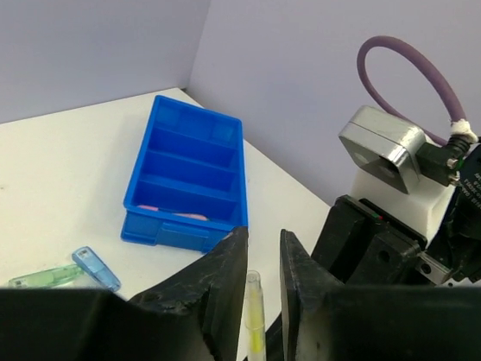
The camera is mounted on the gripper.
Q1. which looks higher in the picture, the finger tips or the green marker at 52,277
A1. In the picture, the finger tips appear higher than the green marker at 52,277.

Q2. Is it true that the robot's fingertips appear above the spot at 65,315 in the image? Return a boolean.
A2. True.

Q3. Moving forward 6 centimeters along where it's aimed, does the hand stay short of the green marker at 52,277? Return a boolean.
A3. True

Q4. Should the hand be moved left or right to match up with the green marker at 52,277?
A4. Left, judging by the image.

